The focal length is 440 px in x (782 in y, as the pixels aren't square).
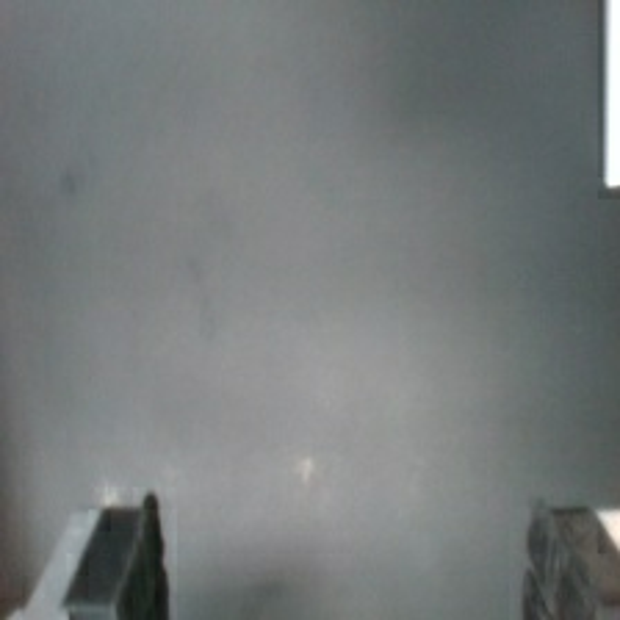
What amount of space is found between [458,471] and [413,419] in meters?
0.019

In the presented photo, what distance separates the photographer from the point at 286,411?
144mm

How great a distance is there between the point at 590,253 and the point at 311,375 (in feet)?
0.287

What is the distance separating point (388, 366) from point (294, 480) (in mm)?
40

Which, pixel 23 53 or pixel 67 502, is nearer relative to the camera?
pixel 23 53

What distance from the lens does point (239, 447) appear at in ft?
0.484

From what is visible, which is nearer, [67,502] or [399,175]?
[399,175]

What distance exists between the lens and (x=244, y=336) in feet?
0.455

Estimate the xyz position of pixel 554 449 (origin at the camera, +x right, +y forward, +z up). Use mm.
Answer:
(79, 144, -27)

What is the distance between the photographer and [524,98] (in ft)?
0.405

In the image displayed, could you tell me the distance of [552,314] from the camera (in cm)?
13.5

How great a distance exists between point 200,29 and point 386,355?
77 mm

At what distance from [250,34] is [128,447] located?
86mm

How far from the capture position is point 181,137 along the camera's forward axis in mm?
127

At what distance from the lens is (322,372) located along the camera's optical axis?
14.0cm

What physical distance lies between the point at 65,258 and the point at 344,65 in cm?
9.1

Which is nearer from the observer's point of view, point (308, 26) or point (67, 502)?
point (308, 26)

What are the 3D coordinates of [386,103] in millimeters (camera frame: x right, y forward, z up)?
(20, 123, 32)

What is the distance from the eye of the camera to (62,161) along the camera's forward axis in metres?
0.128

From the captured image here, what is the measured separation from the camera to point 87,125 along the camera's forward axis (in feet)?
0.415

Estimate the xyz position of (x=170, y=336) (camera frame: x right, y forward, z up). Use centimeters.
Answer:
(-4.6, 14.0, -0.6)
